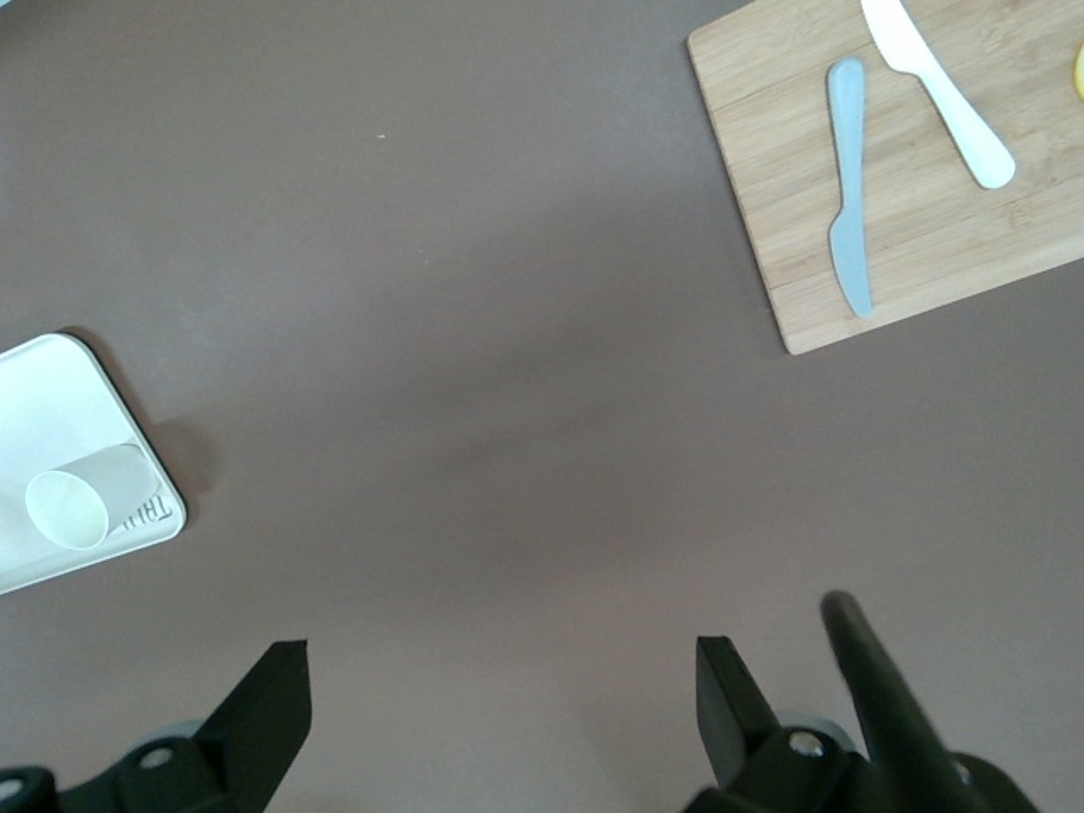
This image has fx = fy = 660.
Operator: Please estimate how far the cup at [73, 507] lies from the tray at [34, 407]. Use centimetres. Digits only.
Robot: 13
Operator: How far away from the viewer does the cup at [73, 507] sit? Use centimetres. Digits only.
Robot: 56
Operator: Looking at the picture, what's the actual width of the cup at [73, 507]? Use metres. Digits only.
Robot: 0.07
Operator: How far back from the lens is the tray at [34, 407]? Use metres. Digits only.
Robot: 0.62
